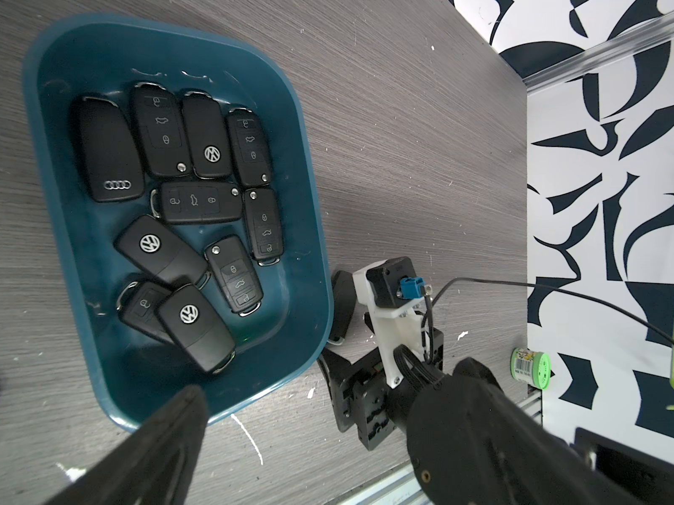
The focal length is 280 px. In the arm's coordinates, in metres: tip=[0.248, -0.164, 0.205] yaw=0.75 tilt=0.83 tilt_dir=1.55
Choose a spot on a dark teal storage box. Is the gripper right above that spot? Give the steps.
Dark teal storage box: at (94, 53)
Where the gripper would land: (212, 330)
Gap right in the picture ≈ -0.078 m
Gap up in the picture ≈ 0.168 m
Picture right, in the arm's axes = (cos(yaw), sin(yaw)) = (cos(0.75), sin(0.75)) = (0.732, 0.682)
Picture up, in the arm's axes = (-sin(yaw), cos(yaw)) = (-0.682, 0.732)
Move = gap right × picture right + gap up × picture up = -0.078 × (0.732, 0.682) + 0.168 × (-0.682, 0.732) = (-0.172, 0.070) m
Goal = tip + move = (0.248, -0.164) + (-0.172, 0.070) = (0.076, -0.094) m
Length of the move = √((-0.172)² + 0.070²) = 0.186 m
Lined up (within 0.02 m)? 0.186 ≥ 0.02, so no
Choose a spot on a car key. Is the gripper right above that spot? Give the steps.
Car key: at (232, 269)
Where the gripper would land: (212, 330)
Gap right in the picture ≈ 0.018 m
Gap up in the picture ≈ 0.043 m
Picture right, in the arm's axes = (cos(yaw), sin(yaw)) = (cos(0.75), sin(0.75)) = (0.732, 0.682)
Picture up, in the arm's axes = (-sin(yaw), cos(yaw)) = (-0.682, 0.732)
Move = gap right × picture right + gap up × picture up = 0.018 × (0.732, 0.682) + 0.043 × (-0.682, 0.732) = (-0.016, 0.044) m
Goal = tip + move = (0.248, -0.164) + (-0.016, 0.044) = (0.232, -0.120) m
Length of the move = √((-0.016)² + 0.044²) = 0.047 m
Lined up (within 0.02 m)? 0.047 ≥ 0.02, so no
